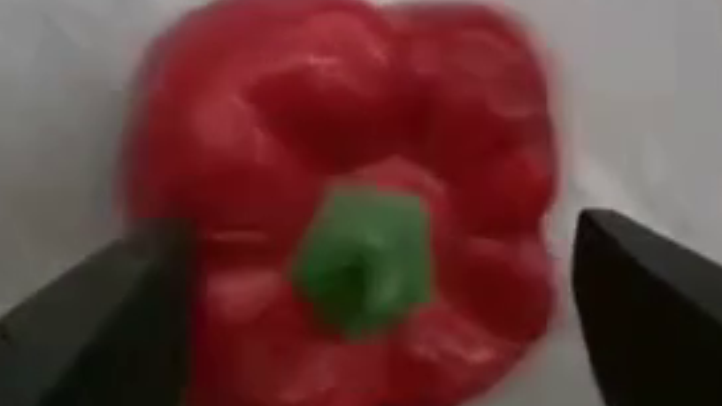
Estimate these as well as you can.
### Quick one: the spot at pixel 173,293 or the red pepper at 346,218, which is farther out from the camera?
red pepper at 346,218

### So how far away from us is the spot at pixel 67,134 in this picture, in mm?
172

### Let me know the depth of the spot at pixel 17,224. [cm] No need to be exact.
17

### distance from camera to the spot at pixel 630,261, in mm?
93

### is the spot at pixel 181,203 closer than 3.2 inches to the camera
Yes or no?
No

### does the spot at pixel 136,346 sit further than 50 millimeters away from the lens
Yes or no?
Yes

